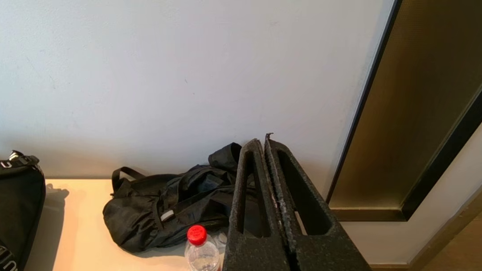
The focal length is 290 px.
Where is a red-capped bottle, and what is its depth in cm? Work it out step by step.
Pixel: (202, 252)
Edges: (188, 263), (218, 253)
Size in the image = sqrt((218 - 188)^2 + (263 - 253)^2) = 32 px
Actual size: about 5.8 cm
Depth = focal length * actual size / size in the image = 290 * 5.8 / 32 = 52.6 cm
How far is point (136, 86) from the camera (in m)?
0.63
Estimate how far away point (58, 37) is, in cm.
55.5
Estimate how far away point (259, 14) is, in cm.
50.8
